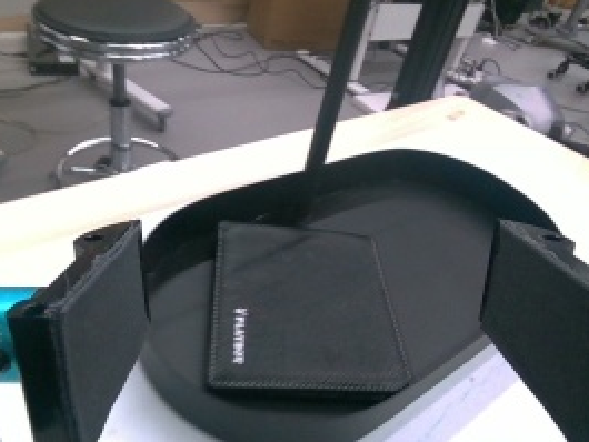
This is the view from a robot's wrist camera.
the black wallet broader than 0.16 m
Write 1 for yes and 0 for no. 0
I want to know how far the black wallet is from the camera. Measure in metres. Approx. 0.244 m
